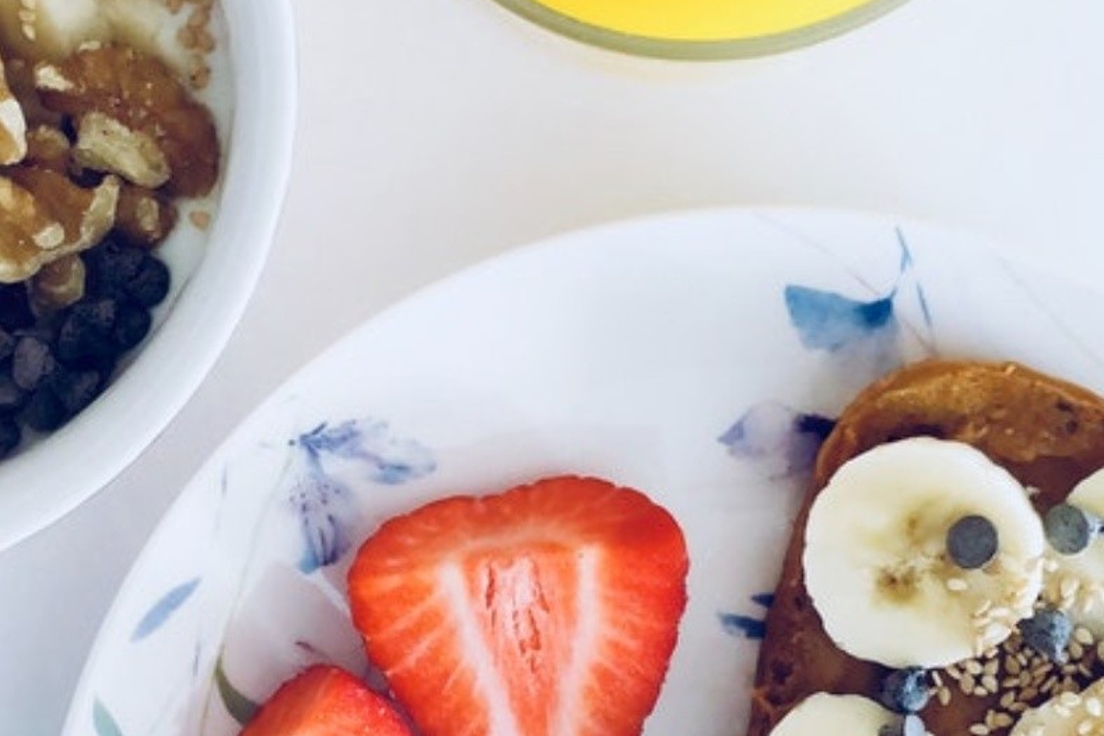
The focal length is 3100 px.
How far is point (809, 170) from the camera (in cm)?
36.1
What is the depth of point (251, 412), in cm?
34.7
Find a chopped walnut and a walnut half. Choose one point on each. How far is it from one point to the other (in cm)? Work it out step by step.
Chopped walnut: pixel (135, 118), depth: about 33.4 cm
Walnut half: pixel (32, 220), depth: about 32.8 cm
Difference across the image: about 1.5 cm
Depth difference = 33.4 - 32.8 = 0.6 cm
Straight-line distance = sqrt(difference across the image^2 + depth difference^2) = sqrt(1.5^2 + 0.6^2) = 1.6 cm
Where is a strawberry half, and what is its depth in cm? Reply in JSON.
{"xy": [528, 648], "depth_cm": 35.3}
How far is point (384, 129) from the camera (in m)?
0.358
